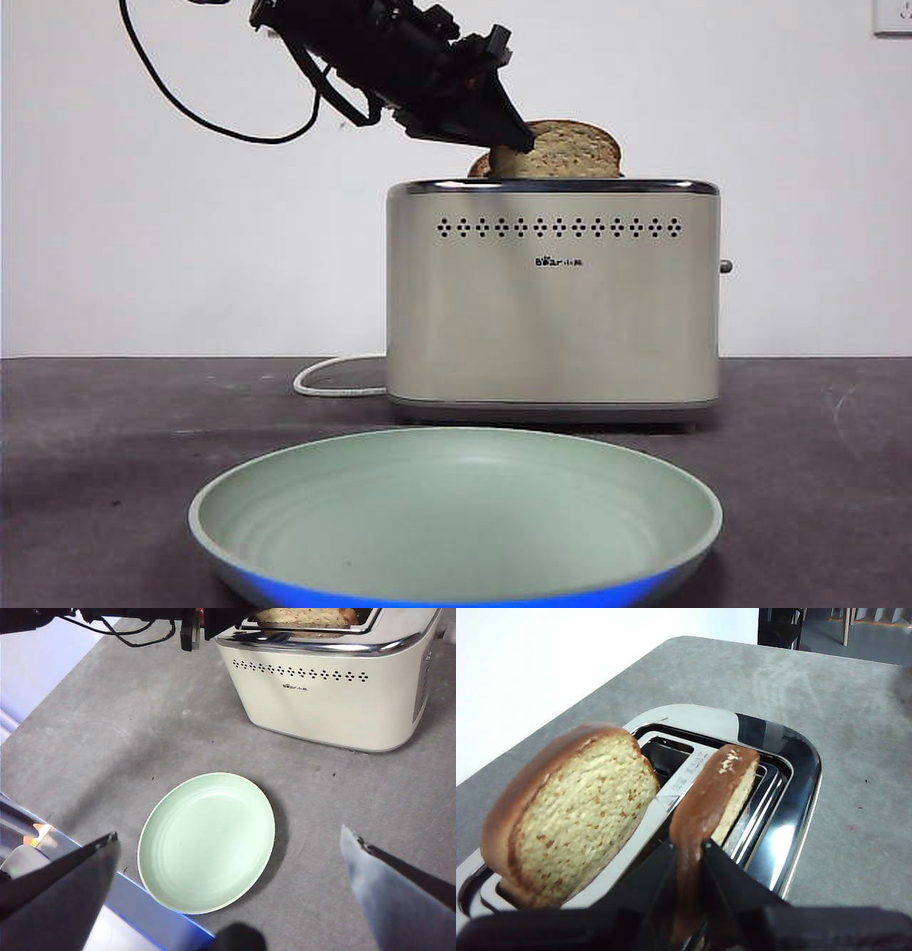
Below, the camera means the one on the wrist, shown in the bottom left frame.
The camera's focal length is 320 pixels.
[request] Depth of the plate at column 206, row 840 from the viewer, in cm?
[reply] 44.7 cm
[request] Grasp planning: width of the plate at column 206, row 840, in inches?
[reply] 7.7 in
